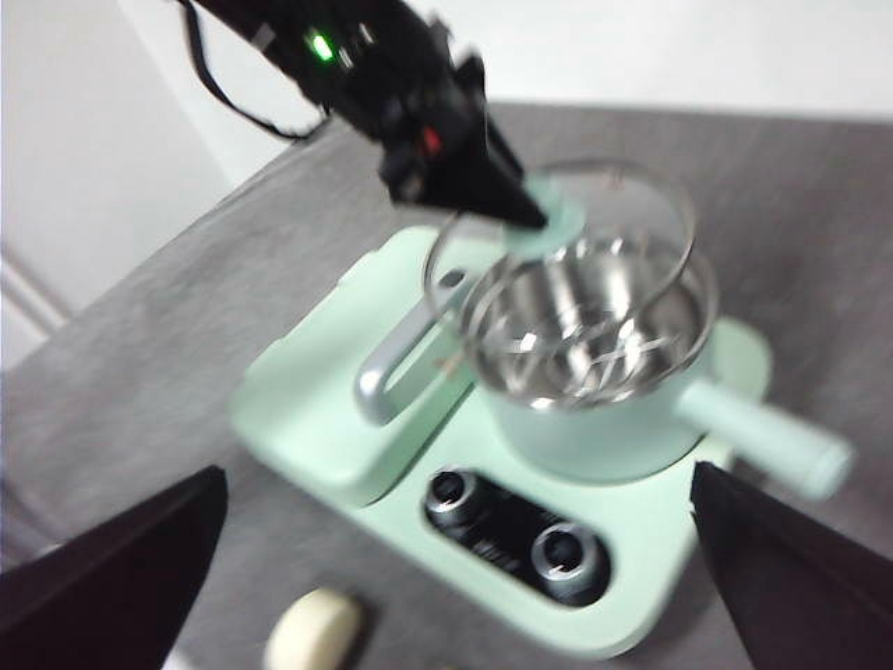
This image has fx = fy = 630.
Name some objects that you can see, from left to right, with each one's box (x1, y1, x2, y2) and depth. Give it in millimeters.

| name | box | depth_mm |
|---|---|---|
| mint green toy stove | [232, 228, 770, 657] | 346 |
| cream colored object | [264, 589, 361, 670] | 403 |

